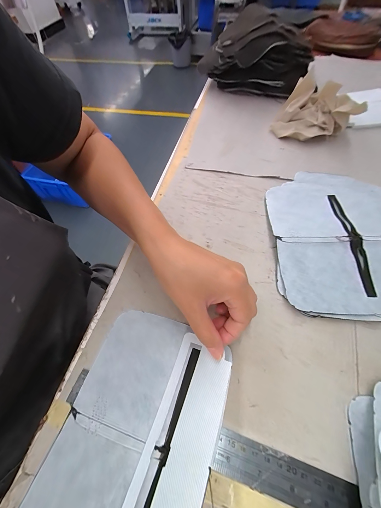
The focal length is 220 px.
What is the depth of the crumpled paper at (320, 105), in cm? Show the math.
Edge pixels: (339, 83), (296, 140)
True size: about 13.2 cm
Size in pixels = sqrt((339 - 296)^2 + (140 - 83)^2) = 71 px
Distance = focal length * true size / size in pixels = 220 * 13.2 / 71 = 40.9 cm
